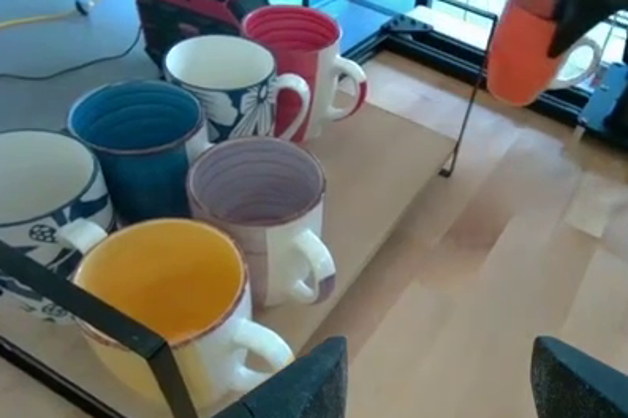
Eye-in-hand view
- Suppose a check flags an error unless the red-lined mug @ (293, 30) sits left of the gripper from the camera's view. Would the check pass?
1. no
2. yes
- 2.
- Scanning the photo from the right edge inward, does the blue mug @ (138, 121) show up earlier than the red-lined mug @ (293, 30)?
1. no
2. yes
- 1.
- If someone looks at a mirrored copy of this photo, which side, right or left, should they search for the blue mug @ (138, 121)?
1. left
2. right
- 2.
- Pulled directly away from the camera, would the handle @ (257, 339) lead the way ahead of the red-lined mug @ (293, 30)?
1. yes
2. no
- 2.
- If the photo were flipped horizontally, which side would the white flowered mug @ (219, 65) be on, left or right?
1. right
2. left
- 1.
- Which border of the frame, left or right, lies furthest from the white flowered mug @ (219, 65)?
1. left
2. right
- 2.
